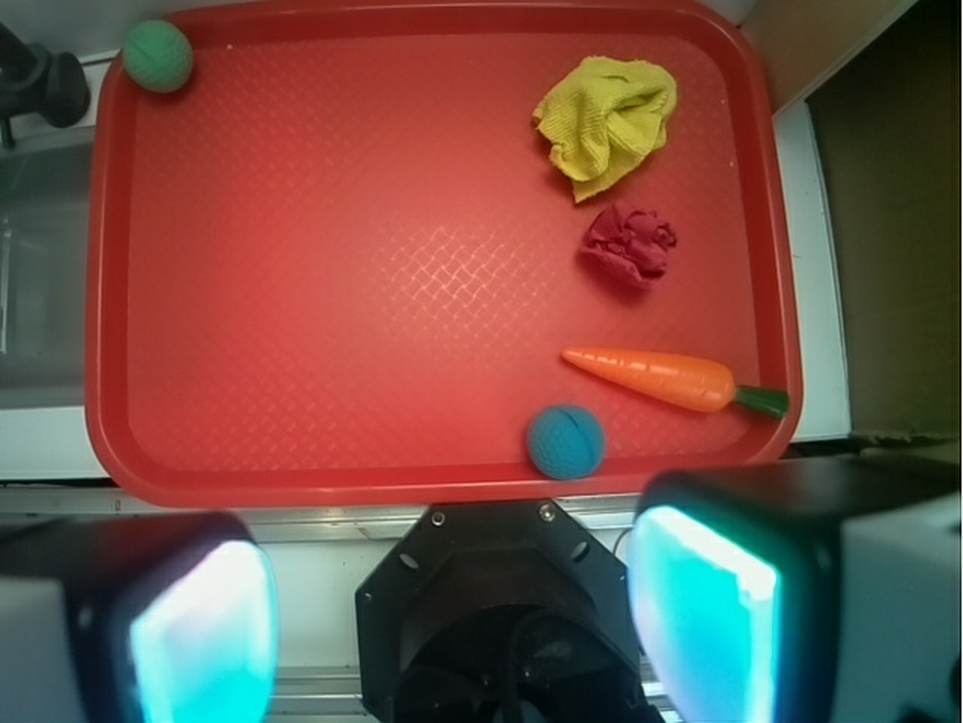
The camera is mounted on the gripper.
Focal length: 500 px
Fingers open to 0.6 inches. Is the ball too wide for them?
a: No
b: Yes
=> b
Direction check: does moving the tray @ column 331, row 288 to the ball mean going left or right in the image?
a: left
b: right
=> b
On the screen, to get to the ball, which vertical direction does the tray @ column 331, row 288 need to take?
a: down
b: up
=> a
